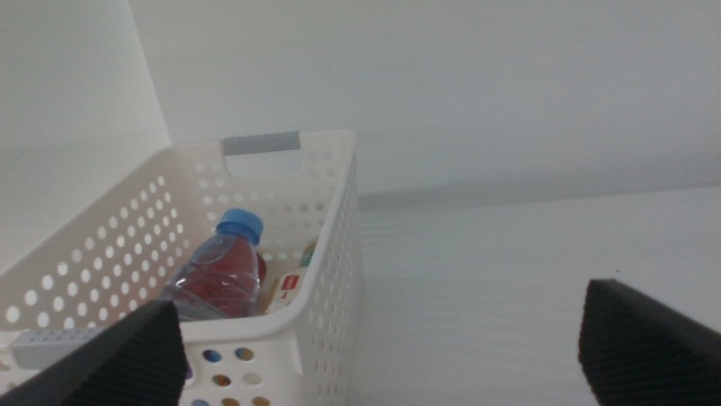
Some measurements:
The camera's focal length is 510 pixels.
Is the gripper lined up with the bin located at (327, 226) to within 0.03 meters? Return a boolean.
False
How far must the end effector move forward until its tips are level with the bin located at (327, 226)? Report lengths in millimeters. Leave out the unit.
154
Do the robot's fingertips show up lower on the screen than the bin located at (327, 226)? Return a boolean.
True
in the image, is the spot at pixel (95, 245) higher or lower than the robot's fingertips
Higher
